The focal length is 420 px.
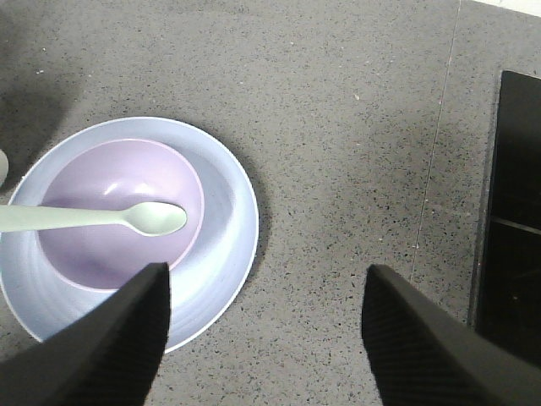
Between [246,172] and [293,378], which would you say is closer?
[293,378]

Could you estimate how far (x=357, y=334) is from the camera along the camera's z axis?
363 mm

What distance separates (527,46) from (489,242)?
27.6cm

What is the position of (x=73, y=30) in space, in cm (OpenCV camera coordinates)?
(-24.0, -19.4, 51.3)

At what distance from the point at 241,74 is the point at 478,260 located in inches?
12.51

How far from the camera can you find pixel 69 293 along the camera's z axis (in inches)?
14.32

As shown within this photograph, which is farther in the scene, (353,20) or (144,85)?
(353,20)

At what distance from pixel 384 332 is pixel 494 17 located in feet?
1.846

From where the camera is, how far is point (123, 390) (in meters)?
0.083

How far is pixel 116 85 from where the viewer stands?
0.477 metres

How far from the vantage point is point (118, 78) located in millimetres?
481

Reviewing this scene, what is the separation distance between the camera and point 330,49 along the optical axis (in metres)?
0.506

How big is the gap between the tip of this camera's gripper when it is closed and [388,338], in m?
0.035

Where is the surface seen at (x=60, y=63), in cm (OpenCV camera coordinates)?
(-24.3, -14.6, 48.9)

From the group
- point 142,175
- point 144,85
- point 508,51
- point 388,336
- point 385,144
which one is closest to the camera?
point 388,336

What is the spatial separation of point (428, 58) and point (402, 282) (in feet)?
1.515

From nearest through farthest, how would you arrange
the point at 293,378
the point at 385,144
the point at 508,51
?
the point at 293,378 → the point at 385,144 → the point at 508,51

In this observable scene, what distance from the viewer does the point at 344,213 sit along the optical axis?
1.351 feet

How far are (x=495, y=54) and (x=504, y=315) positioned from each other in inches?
12.33

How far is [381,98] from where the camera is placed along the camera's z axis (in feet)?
1.556

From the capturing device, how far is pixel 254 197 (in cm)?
38.5

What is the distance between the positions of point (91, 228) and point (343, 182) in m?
0.246

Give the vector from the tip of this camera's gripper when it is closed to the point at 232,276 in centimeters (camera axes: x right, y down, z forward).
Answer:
(-3.4, 4.7, 24.8)

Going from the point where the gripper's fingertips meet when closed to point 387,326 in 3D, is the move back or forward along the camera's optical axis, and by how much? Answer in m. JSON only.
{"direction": "back", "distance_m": 0.020}

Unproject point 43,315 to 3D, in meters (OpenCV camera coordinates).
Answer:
(-0.185, 0.104, 0.344)

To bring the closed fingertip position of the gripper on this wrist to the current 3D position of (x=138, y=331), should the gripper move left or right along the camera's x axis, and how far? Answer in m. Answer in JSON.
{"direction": "left", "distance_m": 0.028}

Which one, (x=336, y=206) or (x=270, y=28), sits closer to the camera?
(x=336, y=206)
